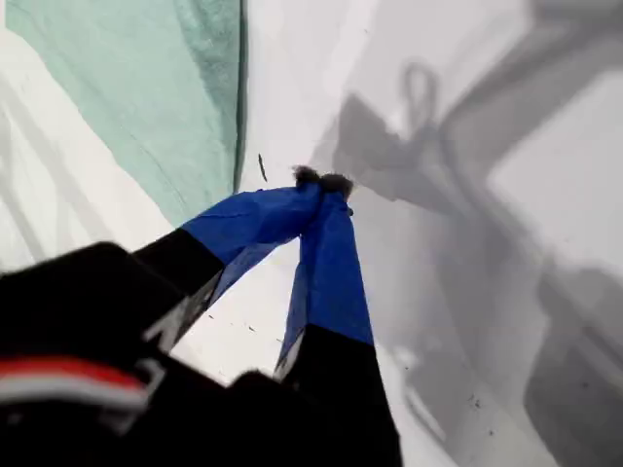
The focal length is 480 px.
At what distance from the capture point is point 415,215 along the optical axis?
0.550 feet

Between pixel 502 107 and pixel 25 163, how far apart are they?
405 mm

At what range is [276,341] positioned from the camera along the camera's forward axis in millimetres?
240

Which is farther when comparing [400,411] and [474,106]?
[400,411]

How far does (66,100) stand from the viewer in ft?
1.070

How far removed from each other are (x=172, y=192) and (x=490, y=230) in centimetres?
17.8

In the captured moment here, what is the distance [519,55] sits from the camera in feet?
0.435

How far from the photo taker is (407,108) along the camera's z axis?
0.159 m

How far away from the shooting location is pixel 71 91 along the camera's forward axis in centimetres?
31.7

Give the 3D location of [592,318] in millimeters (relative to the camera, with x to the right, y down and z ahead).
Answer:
(81, 24, 138)

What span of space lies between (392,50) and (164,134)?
144mm

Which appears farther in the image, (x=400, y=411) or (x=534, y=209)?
(x=400, y=411)

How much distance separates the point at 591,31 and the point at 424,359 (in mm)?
119

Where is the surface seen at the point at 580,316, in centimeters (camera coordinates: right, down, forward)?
(7.9, 2.4, 14.0)

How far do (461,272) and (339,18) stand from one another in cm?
9.8

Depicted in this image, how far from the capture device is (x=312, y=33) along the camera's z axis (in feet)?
0.580

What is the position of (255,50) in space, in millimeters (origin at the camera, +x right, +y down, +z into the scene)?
(-22, -76, 198)

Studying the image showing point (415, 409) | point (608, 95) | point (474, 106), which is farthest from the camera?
point (415, 409)

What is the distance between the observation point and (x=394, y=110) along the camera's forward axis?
0.162 m

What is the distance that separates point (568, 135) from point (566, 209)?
2.0cm

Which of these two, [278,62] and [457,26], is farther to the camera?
[278,62]

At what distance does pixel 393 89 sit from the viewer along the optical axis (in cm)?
16.1

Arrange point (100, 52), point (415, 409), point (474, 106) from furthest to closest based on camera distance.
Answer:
1. point (100, 52)
2. point (415, 409)
3. point (474, 106)
